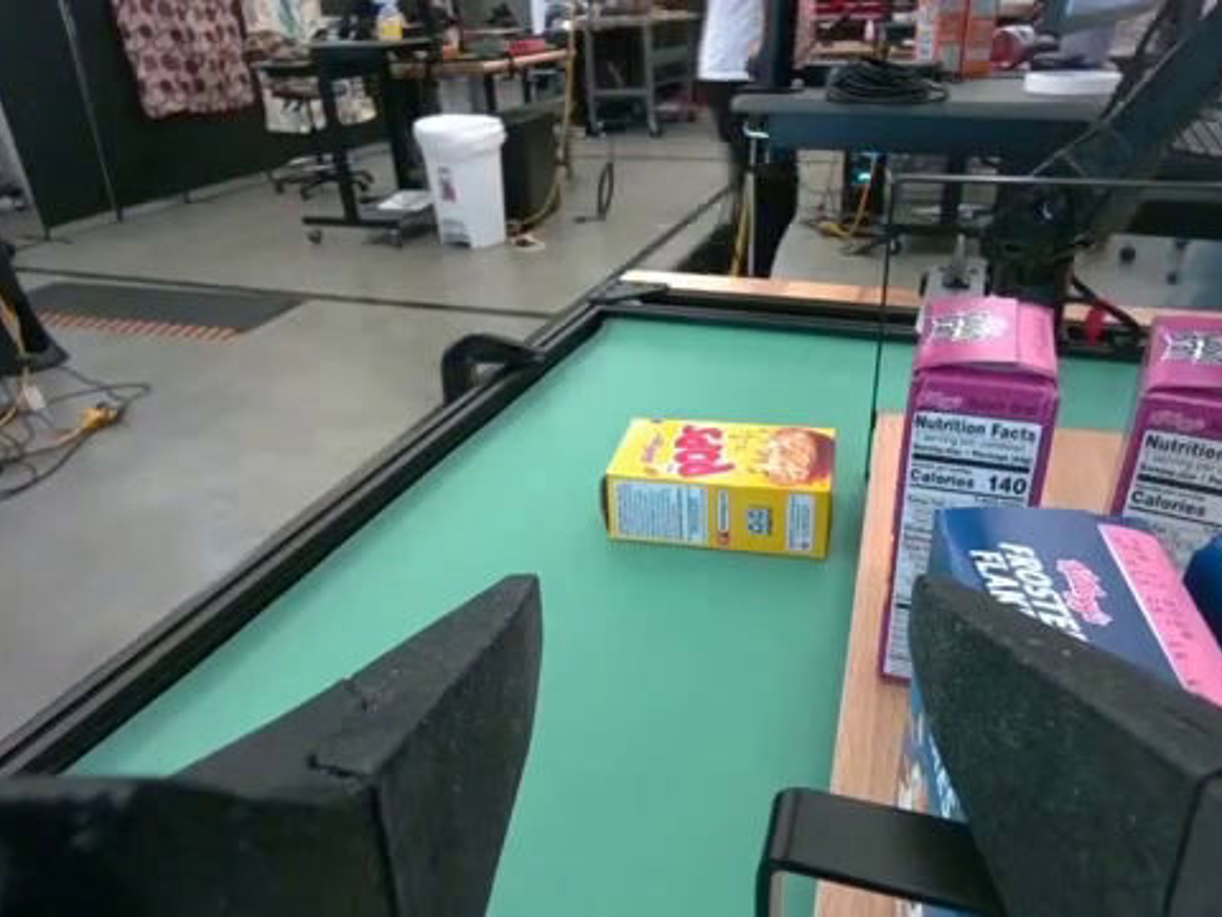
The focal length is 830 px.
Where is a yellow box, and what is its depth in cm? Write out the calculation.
Position in the image: (716, 485)
Opposite edges: (606, 475), (832, 494)
Apparent span = √((832 - 606)² + (494 - 475)²) = 227 px
True span ≈ 11.9 cm
Depth = focal length · true span / apparent span = 830 · 11.9 / 227 = 43.5 cm
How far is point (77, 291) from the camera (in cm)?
313.3
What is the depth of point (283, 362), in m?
2.48
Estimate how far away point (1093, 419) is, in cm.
55.3
